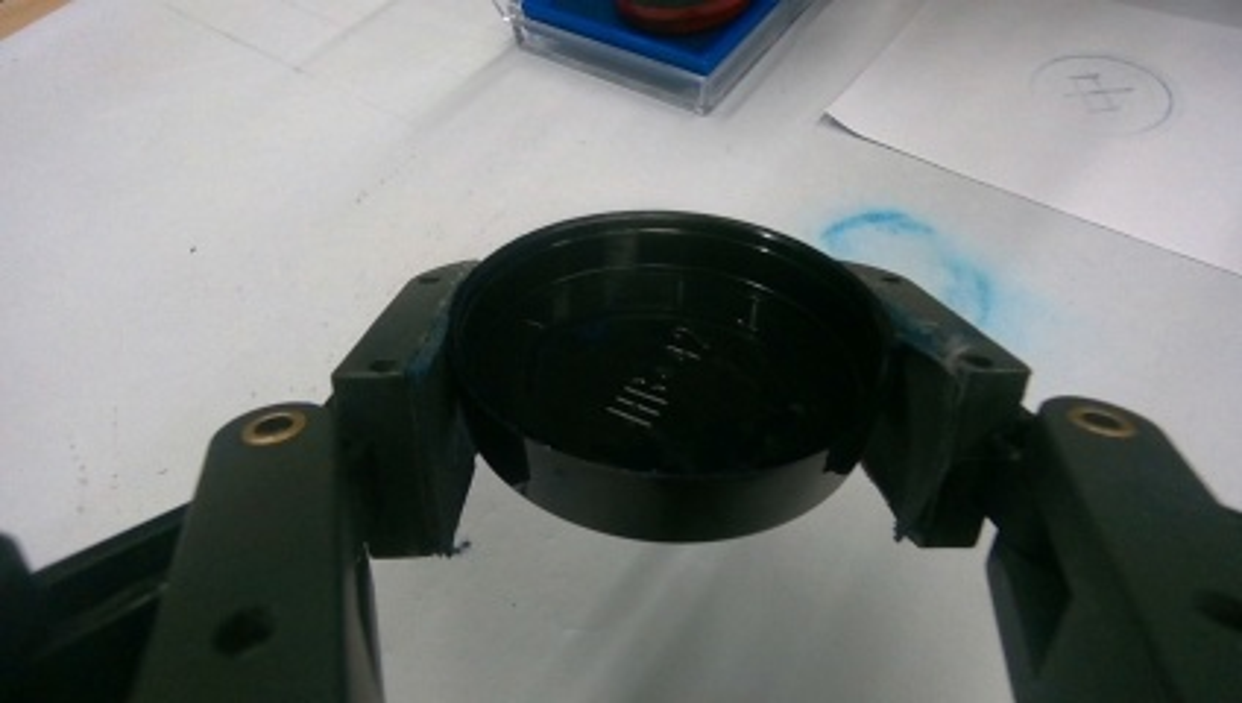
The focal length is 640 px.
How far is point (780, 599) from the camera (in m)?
0.131
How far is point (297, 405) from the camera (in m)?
0.077
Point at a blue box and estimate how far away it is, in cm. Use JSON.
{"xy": [666, 45], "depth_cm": 20.9}
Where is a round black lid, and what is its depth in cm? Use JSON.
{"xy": [672, 338], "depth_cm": 10.7}
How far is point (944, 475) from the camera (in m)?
0.080
